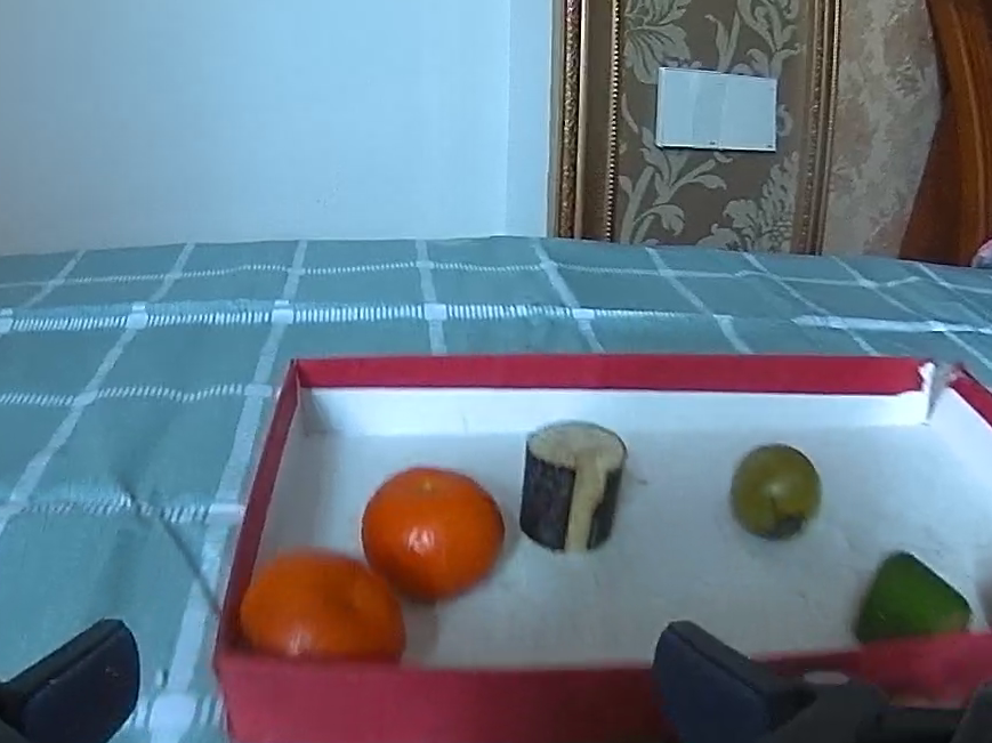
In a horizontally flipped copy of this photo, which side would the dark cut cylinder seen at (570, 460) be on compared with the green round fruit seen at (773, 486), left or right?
right
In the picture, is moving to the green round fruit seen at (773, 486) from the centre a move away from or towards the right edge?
towards
